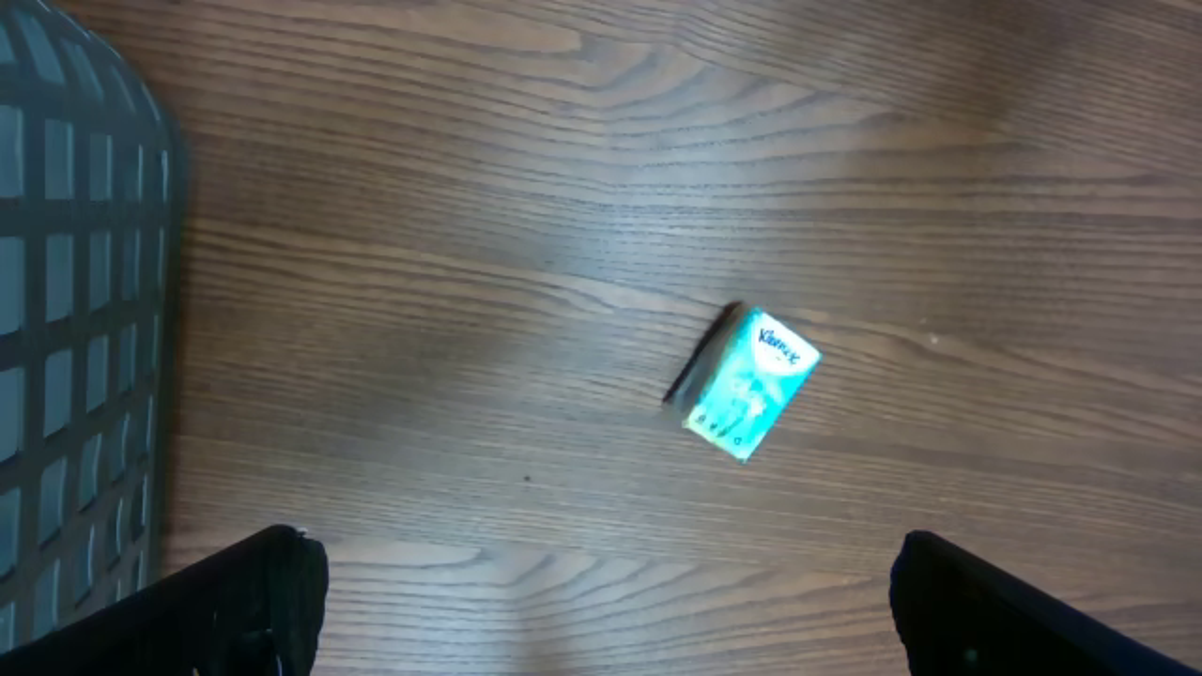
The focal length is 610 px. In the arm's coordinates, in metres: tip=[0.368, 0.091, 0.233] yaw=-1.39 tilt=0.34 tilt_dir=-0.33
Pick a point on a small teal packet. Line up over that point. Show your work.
Small teal packet: at (744, 376)
Where the gripper would land: (525, 329)
Error right in the picture ≈ 0.114 m
Error up in the picture ≈ -0.023 m
Picture right, in the arm's axes = (cos(yaw), sin(yaw)) = (cos(-1.39), sin(-1.39)) = (0.180, -0.984)
Picture up, in the arm's axes = (-sin(yaw), cos(yaw)) = (0.984, 0.180)
Move = error right × picture right + error up × picture up = 0.114 × (0.180, -0.984) + (-0.023) × (0.984, 0.180) = (-0.002, -0.116) m
New position = tip + move = (0.368, 0.091) + (-0.002, -0.116) = (0.366, -0.025) m
Distance to move = √((-0.002)² + (-0.116)²) = 0.116 m
Lined up already (within 0.02 m)? 0.116 ≥ 0.02, so no
